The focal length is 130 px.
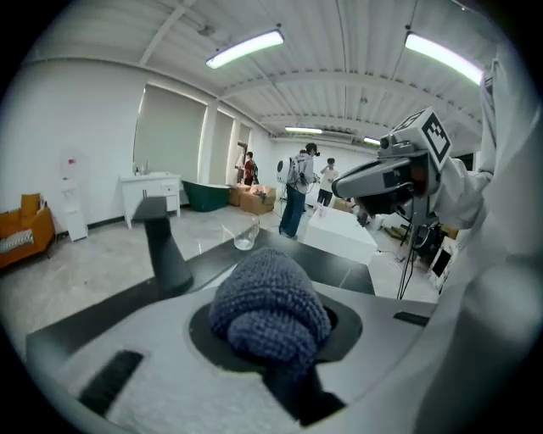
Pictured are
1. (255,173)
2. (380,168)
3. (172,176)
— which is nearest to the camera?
(380,168)

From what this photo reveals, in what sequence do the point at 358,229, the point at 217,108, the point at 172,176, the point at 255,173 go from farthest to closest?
the point at 255,173 → the point at 217,108 → the point at 172,176 → the point at 358,229

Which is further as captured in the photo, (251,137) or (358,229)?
(251,137)

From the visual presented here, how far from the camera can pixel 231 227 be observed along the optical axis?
2.203 metres

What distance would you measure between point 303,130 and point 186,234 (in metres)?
3.970

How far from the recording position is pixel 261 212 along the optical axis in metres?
3.127

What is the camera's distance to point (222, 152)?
3.243 m

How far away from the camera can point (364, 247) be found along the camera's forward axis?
108.5cm

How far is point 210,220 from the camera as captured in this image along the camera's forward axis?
2.319 m

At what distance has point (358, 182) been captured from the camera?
14.3 centimetres

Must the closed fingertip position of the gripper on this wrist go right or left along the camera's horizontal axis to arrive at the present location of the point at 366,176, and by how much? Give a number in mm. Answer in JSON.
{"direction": "right", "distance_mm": 113}

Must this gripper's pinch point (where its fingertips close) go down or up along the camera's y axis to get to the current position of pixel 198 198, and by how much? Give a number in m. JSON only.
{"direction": "up", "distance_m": 0.431}

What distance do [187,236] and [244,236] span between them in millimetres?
1737

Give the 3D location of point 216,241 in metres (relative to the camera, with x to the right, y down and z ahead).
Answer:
(-0.766, 0.347, 1.729)

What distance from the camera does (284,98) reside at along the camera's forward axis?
2349 millimetres

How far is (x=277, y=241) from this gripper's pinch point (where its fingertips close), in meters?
0.365

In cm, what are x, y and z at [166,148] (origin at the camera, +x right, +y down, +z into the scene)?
(-207.5, -136.7, 196.2)

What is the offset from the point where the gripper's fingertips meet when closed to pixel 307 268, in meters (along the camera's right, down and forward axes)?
(0.099, 0.096, 0.238)

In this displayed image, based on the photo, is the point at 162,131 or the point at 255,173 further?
the point at 255,173

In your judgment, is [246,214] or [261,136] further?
[261,136]

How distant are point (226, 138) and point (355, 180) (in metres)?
3.971

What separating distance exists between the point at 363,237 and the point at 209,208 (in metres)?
2.824

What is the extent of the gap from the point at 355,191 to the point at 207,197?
2.786 metres

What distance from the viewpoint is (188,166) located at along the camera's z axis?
255.6 centimetres

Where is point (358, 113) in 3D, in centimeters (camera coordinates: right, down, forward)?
(203.9, -241.5, 212.5)

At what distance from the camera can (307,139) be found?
406.9 cm

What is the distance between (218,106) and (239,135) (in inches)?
43.77
